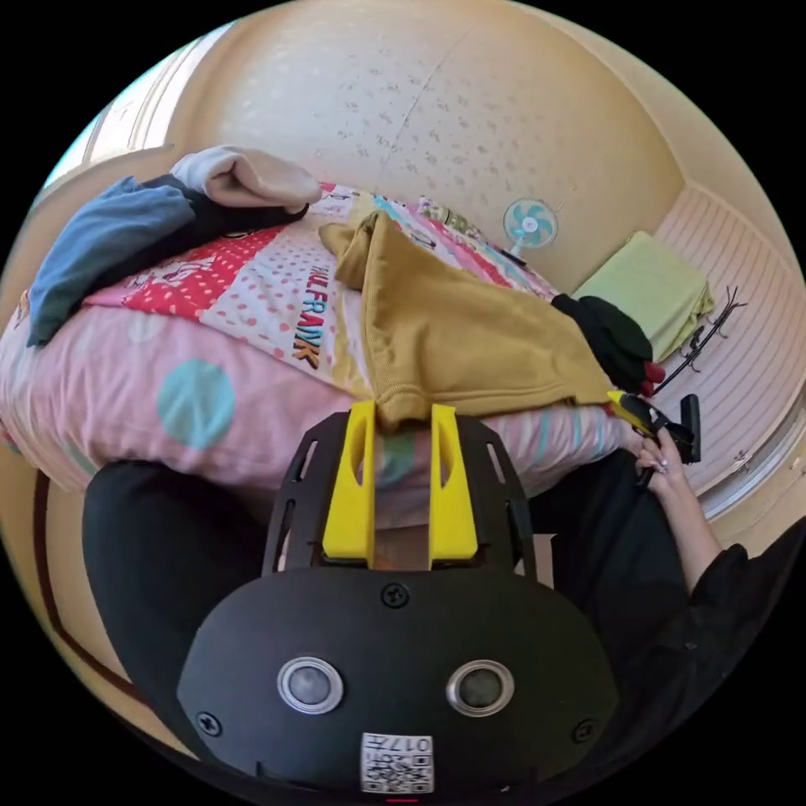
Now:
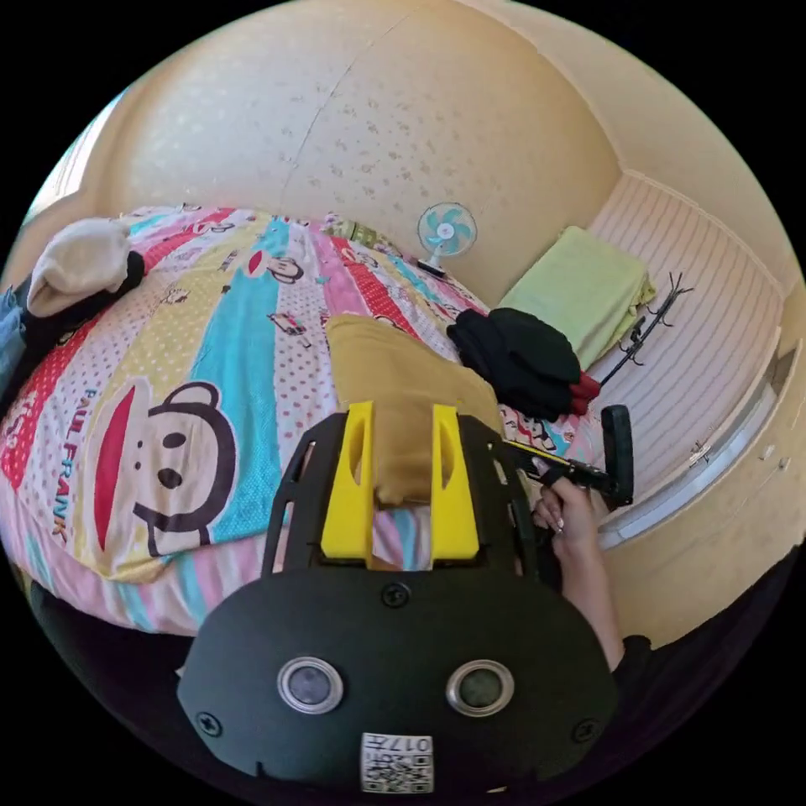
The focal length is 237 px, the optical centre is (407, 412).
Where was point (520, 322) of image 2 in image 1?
[607, 307]
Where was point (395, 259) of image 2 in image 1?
[484, 245]
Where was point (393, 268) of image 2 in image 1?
[488, 252]
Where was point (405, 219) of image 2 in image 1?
[491, 210]
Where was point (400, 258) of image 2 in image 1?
[487, 245]
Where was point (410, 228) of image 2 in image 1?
[495, 219]
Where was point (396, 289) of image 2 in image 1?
[502, 269]
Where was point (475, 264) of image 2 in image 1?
[551, 257]
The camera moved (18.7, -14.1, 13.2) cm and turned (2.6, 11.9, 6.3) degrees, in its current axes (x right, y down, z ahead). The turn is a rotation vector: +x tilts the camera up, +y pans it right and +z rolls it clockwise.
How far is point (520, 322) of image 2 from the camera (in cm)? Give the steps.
In image 1: (607, 307)
Lens distortion: too large to triangulate
Depth ≈ 62.2 cm
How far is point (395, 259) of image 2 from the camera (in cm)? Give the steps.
In image 1: (484, 245)
Lens distortion: too large to triangulate
Depth ≈ 129.5 cm
